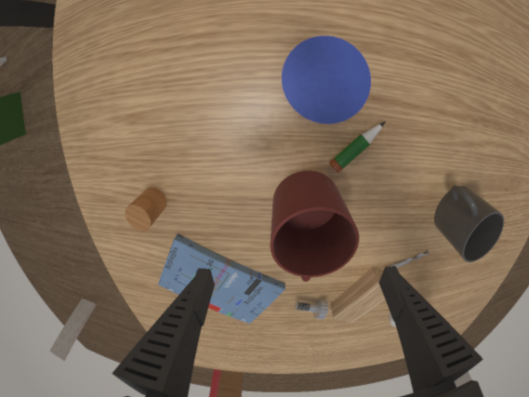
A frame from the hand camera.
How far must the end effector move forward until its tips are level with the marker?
16.9 cm
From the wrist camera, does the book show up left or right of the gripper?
Left
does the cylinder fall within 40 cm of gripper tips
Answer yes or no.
Yes
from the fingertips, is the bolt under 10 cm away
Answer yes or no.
No
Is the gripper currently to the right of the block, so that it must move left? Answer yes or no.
No
